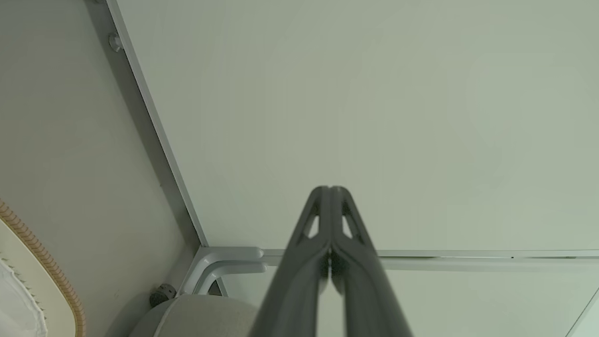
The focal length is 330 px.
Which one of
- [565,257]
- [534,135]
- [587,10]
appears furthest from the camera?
[565,257]

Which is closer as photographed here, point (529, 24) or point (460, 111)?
point (529, 24)

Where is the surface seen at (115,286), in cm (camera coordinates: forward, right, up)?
(68.7, -38.4, -24.8)

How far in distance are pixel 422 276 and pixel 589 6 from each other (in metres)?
0.668

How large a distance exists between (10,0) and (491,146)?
2.806 feet

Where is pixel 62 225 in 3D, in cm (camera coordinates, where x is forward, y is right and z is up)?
(56.9, -40.8, -9.9)

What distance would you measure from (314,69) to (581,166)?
0.577 meters

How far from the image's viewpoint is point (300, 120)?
67.6cm

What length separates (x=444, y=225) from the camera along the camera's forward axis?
0.764 m

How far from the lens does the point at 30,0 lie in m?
0.521

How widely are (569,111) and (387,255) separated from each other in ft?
1.696

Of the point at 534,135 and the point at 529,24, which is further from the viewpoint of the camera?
the point at 534,135

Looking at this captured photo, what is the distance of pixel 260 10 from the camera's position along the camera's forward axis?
575 mm

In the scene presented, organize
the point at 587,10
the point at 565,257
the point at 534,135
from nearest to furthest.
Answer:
1. the point at 587,10
2. the point at 534,135
3. the point at 565,257

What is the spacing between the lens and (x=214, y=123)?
709 millimetres

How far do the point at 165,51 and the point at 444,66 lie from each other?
0.521 m

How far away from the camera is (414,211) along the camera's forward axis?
757mm

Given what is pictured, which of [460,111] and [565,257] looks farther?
[565,257]

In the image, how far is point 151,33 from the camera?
62.3cm

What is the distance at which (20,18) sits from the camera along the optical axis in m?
0.503

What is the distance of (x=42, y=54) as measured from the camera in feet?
1.779

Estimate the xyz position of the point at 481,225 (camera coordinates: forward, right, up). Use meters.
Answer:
(0.743, 0.435, -0.135)

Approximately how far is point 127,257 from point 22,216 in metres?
0.258
